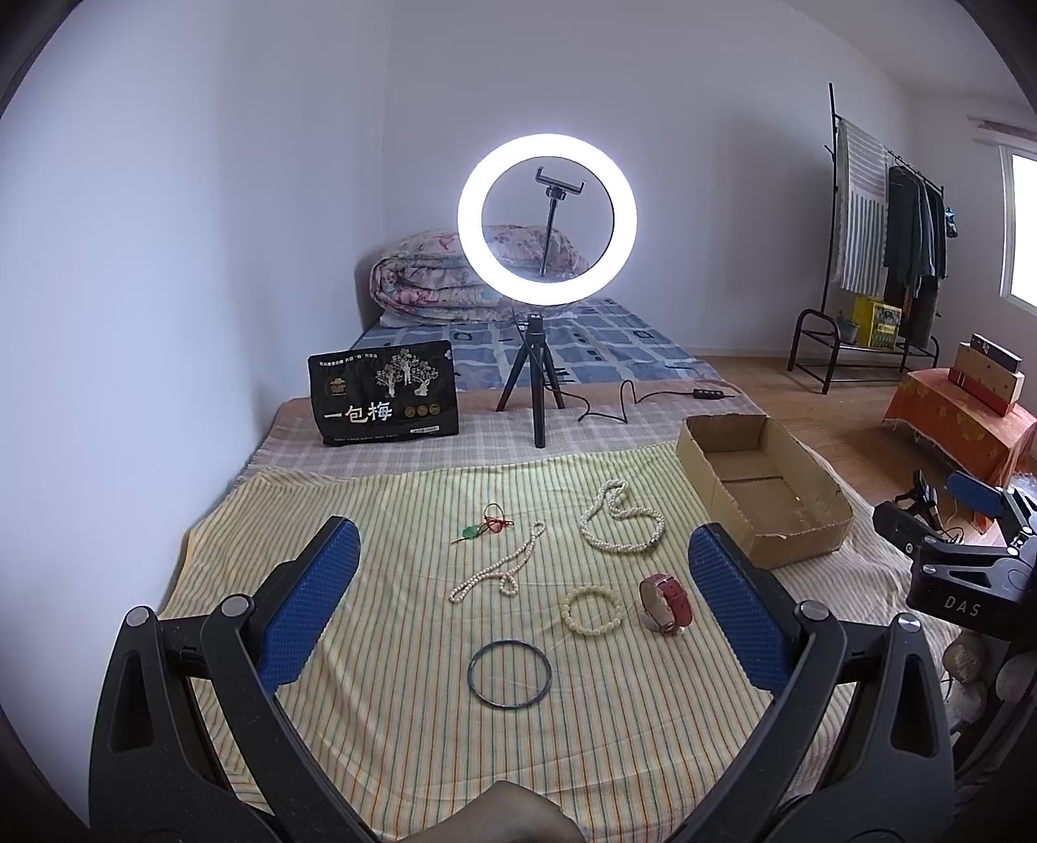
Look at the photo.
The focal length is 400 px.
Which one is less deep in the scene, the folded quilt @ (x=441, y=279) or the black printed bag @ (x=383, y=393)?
It looks like the black printed bag is nearer.
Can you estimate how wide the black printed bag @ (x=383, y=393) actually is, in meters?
Around 0.15 m across.
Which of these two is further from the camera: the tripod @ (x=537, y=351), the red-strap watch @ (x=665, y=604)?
Looks like the tripod.
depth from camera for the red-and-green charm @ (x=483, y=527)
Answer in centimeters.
Estimated at 45 cm.
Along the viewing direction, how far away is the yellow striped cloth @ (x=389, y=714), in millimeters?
It's 240 mm away.
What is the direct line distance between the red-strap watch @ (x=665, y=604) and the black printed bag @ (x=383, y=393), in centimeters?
roughly 49 cm
